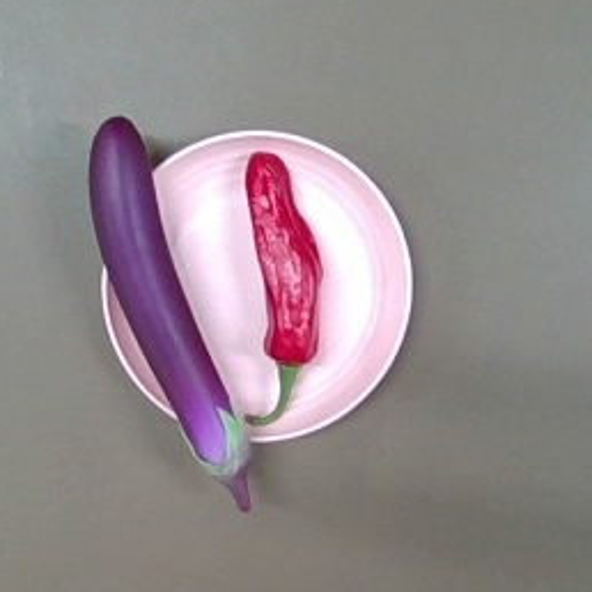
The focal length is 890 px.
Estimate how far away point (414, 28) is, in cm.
56.3
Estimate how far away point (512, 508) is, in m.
0.626
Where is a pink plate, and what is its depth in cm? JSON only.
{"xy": [198, 184], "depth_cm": 57.4}
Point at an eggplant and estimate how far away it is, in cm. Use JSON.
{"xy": [122, 187], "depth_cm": 51.2}
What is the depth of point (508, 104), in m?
0.572
